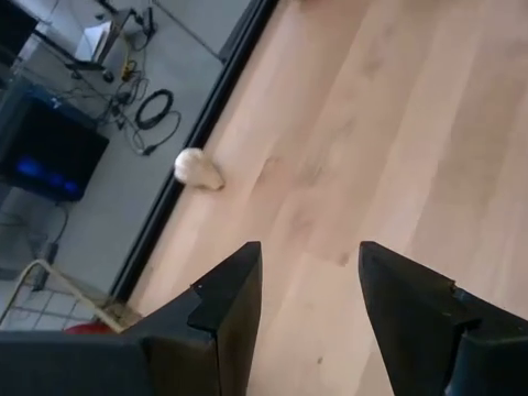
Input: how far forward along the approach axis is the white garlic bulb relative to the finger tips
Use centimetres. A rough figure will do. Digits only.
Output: 32
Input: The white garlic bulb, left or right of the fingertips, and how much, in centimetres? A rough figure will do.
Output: 11 left
